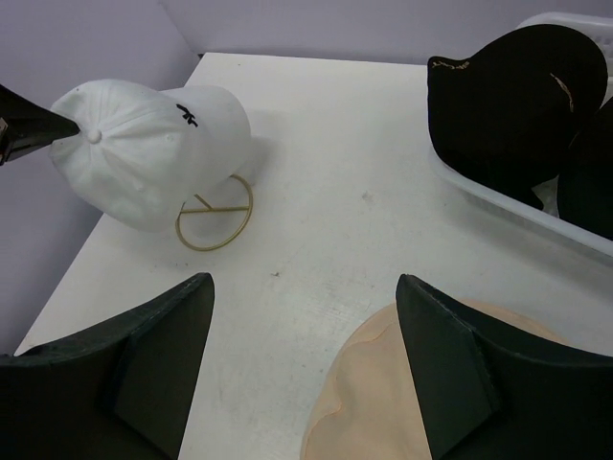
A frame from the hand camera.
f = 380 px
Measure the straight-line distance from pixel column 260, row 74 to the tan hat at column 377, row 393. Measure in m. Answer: Best guess: 0.684 m.
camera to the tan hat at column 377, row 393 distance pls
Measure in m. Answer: I'd say 0.208 m.
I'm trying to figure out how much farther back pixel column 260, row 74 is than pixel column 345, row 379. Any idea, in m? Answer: I'd say 0.516 m.
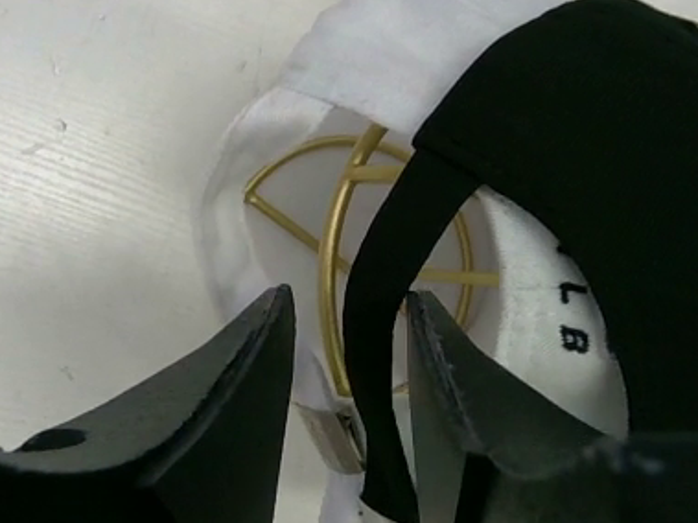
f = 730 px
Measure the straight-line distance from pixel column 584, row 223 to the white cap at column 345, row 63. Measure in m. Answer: Best guess: 0.066 m.
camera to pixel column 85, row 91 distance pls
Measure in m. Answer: I'd say 0.341 m.
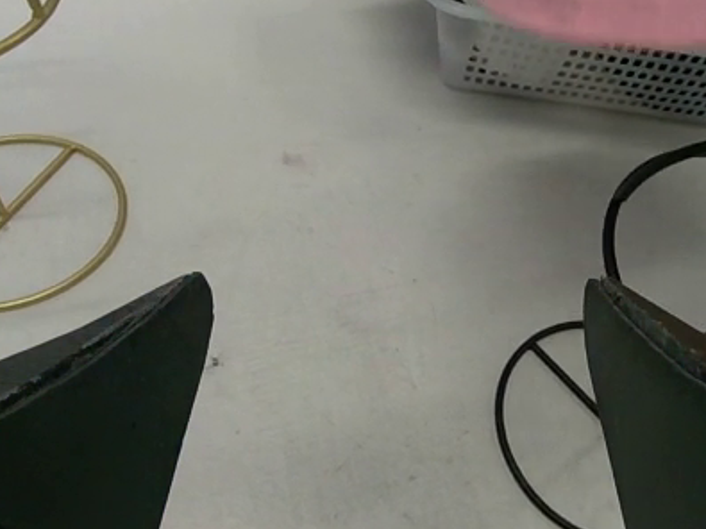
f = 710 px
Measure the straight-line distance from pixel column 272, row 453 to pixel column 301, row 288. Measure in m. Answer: Best guess: 0.109 m.
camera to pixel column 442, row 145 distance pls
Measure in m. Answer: I'd say 0.553 m.
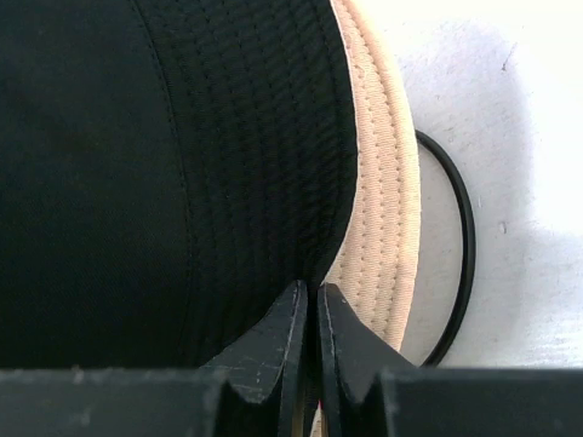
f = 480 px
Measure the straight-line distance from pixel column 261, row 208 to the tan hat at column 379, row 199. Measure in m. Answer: Best guess: 0.037 m.
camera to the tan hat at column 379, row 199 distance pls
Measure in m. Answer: I'd say 0.146 m.
